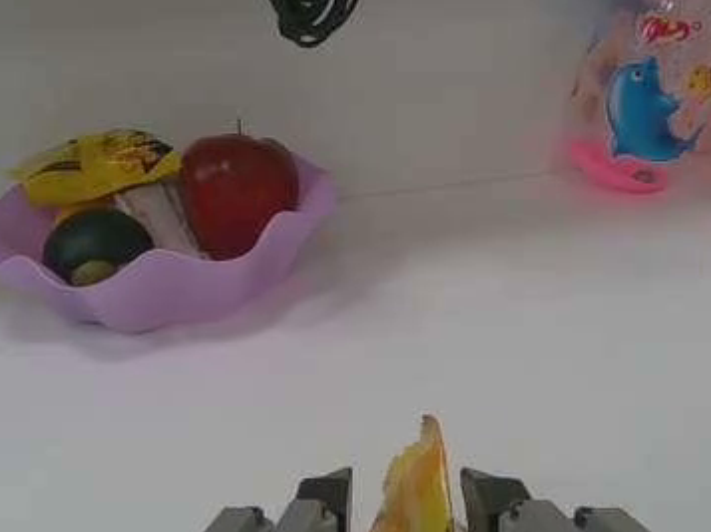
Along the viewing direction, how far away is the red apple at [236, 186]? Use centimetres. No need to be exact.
Estimated at 48cm.
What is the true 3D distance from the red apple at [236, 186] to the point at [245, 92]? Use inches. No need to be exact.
Roughly 5in.
